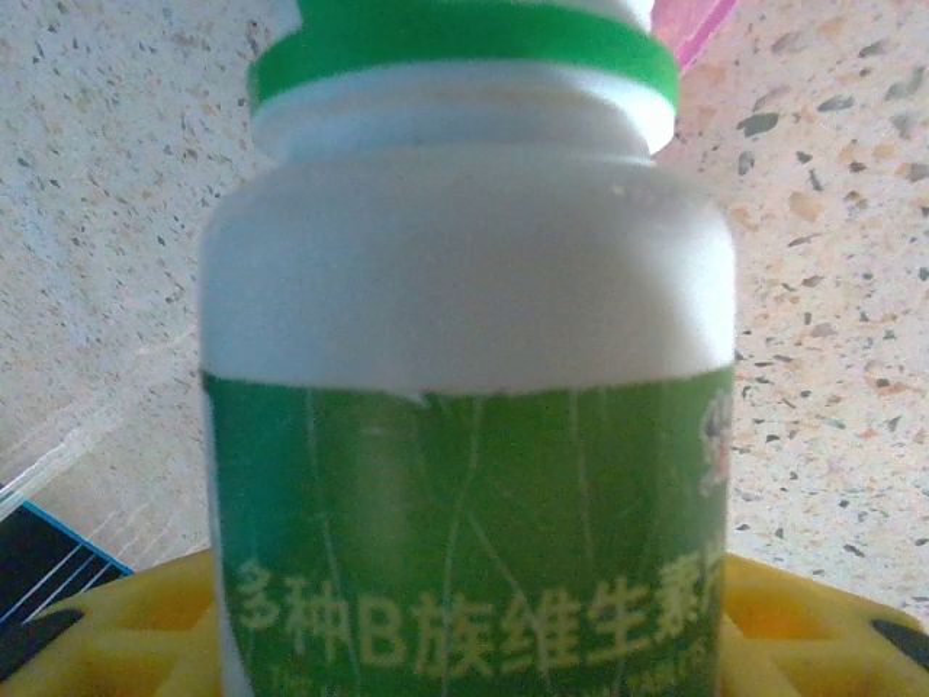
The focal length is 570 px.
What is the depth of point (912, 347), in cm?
9.1
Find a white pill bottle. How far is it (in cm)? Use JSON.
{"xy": [465, 291], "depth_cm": 4.3}
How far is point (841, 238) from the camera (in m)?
0.09
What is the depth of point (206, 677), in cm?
5.4
